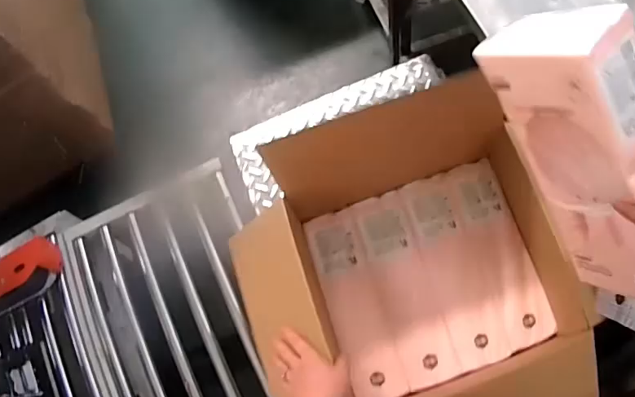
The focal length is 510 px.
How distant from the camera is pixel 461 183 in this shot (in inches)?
33.68

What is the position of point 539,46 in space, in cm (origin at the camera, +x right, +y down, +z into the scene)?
(19.7, -13.3, 40.0)

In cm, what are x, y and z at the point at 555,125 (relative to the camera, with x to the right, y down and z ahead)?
(22.7, -6.8, 43.9)

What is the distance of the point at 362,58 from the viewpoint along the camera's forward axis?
169.4 cm

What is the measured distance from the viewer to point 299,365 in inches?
25.99

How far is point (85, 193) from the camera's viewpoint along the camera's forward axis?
1789mm

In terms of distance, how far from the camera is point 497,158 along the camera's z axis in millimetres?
852

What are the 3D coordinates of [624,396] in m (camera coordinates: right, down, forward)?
(0.610, 0.403, 0.811)

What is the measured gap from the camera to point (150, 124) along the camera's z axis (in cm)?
171.5

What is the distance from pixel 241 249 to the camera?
0.787m

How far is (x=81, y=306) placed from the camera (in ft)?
3.393

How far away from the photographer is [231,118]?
5.472 feet
